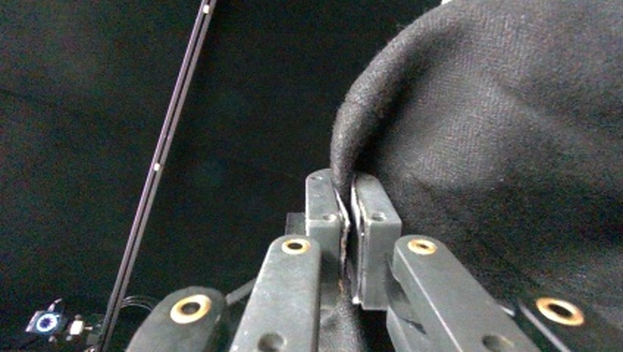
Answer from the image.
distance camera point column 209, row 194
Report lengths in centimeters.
approx. 117.2 centimeters
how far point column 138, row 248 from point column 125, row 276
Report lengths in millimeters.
approx. 101 millimeters
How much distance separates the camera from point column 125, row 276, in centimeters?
approx. 111.7 centimeters
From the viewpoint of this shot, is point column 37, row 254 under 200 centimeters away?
yes
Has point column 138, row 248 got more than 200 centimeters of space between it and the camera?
no
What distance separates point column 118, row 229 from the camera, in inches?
approx. 43.1 inches
